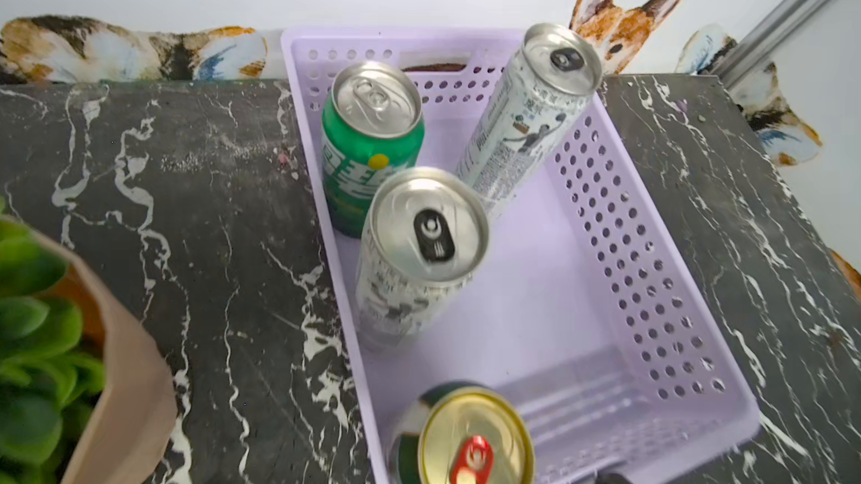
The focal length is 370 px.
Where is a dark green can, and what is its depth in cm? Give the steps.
Pixel: (373, 114)
Endpoints: (323, 149), (419, 150)
Size in pixels = √((419 − 323)² + (150 − 149)²) = 96 px
Physical size ≈ 6.0 cm
Distance from the camera = focal length × physical size / size in pixels = 370 × 6.0 / 96 = 23.1 cm
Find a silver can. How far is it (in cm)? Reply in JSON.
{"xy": [551, 76], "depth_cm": 22.0}
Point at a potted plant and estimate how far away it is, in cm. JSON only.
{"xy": [10, 319], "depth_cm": 11.4}
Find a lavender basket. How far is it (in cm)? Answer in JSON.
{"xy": [581, 324], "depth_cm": 33.4}
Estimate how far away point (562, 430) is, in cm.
29.6
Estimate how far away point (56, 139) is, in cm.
28.6
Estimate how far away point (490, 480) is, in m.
0.162
